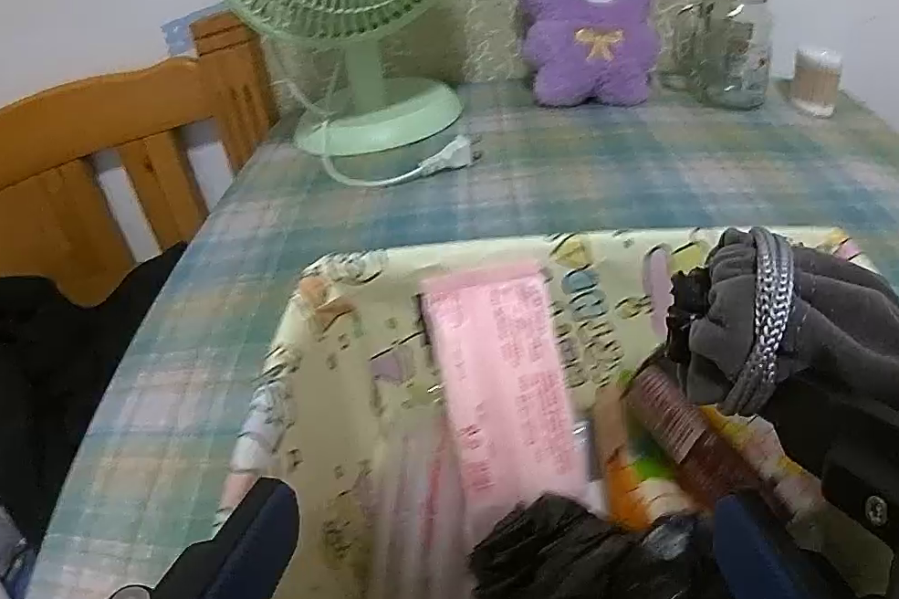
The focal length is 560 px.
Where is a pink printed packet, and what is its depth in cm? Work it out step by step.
Location: (506, 360)
Edges: (445, 407), (565, 382)
Size in the image = √((565 - 445)² + (407 - 382)²) = 123 px
Real size ≈ 3.9 cm
Distance = focal length · real size / size in the image = 560 · 3.9 / 123 = 17.8 cm
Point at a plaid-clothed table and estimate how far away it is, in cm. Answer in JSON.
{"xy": [679, 168], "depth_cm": 42.3}
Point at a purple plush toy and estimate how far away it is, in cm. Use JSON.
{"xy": [588, 13], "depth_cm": 47.6}
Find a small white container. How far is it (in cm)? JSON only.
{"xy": [816, 77], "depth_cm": 49.5}
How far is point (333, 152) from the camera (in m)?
0.483
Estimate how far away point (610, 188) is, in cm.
40.2
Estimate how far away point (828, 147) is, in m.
0.456
